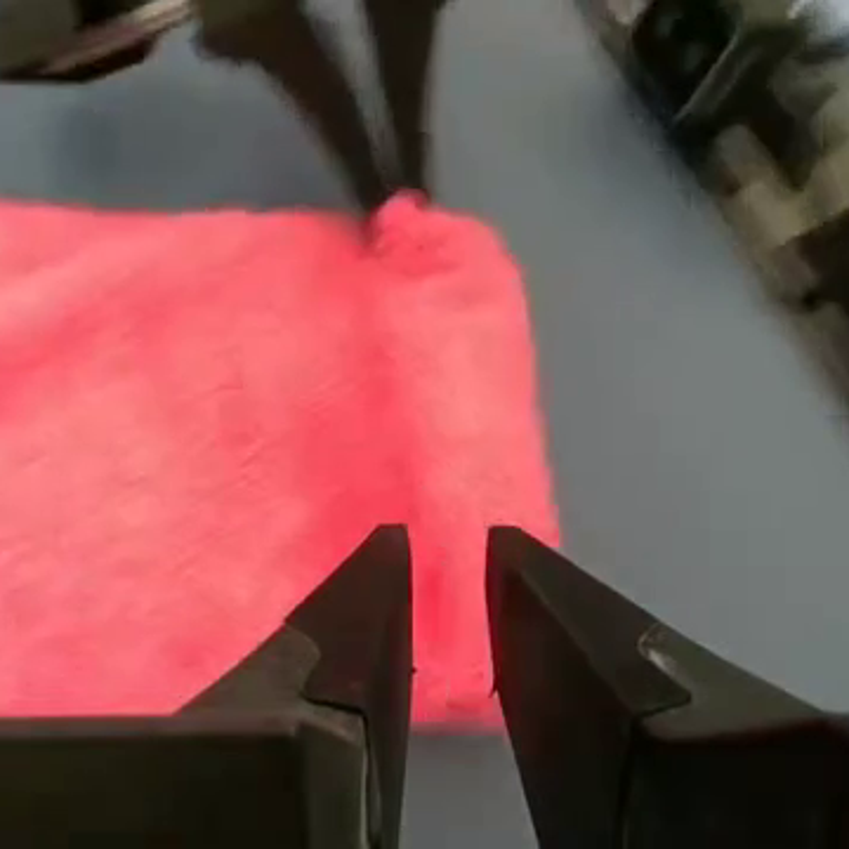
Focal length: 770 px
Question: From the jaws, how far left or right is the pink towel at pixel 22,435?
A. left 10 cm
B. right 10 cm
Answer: A

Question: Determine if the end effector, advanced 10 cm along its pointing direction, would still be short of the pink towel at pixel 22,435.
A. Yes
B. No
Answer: B

